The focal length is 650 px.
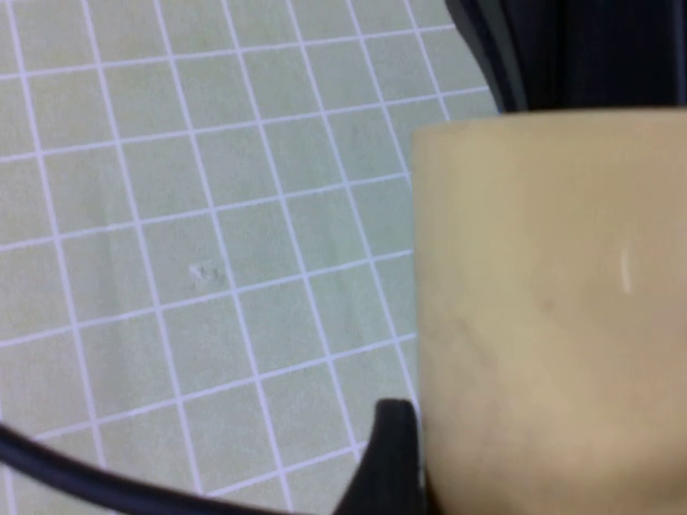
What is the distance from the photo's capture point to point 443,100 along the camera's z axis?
42.8cm

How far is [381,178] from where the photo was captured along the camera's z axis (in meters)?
0.398

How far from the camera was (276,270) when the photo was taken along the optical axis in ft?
1.190

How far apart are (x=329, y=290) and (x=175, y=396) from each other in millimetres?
101

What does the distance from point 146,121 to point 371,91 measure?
0.141 meters

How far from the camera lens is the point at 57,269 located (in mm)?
334

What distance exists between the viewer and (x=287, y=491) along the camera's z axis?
1.078 feet

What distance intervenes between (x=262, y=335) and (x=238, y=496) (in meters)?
0.082

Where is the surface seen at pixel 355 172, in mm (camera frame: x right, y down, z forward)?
(12, -58, 395)

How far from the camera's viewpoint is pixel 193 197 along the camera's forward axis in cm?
36.4

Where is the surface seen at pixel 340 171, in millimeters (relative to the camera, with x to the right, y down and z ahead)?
(3, -58, 392)

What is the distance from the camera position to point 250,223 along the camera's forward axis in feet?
1.206

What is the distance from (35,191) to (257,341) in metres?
0.140

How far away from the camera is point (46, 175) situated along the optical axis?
13.70 inches

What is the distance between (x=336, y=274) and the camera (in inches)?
14.62

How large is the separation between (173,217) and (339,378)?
5.01 inches

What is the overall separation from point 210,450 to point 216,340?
0.182 ft

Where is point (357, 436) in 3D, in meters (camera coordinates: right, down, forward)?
(0.012, 0.091, 0.346)
